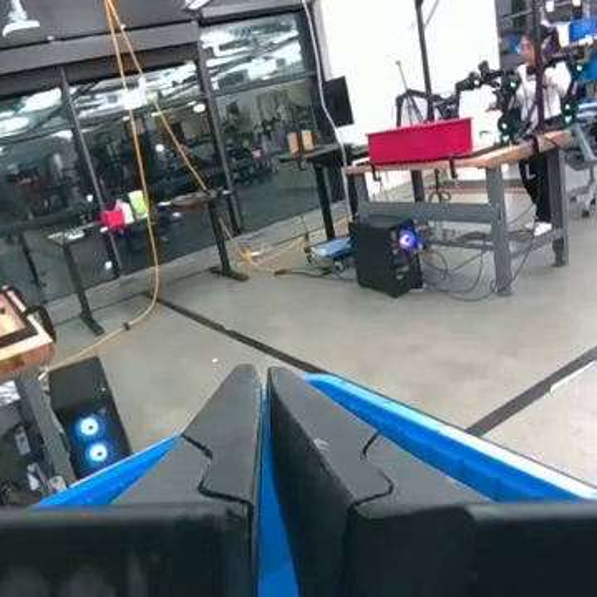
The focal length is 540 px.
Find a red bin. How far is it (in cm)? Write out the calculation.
Position in the image: (430, 141)
Edges: (368, 149), (471, 136)
Span in pixels = sqrt((471 - 368)^2 + (149 - 136)^2) = 104 px
True span: about 66.5 cm
Depth = focal length * true span / span in pixels = 540 * 66.5 / 104 = 345.3 cm
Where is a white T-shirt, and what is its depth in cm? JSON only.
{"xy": [551, 108], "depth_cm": 350.4}
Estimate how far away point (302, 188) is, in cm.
583.4
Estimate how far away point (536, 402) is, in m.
2.213
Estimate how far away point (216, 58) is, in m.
5.311
